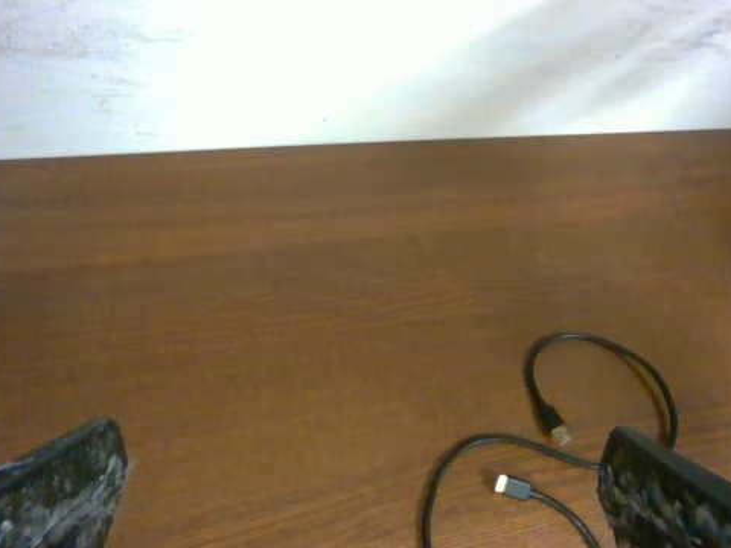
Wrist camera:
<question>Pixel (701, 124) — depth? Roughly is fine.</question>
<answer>0.73 m</answer>
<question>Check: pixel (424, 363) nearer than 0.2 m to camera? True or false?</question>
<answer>False</answer>
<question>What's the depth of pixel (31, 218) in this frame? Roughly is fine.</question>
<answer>0.48 m</answer>
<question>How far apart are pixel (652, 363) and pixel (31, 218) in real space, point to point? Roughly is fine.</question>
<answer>0.62 m</answer>
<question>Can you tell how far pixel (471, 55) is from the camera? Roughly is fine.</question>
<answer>0.55 m</answer>
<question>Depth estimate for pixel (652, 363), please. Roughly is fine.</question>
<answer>0.47 m</answer>
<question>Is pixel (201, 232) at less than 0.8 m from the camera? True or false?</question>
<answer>True</answer>
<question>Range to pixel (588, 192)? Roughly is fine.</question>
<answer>0.61 m</answer>
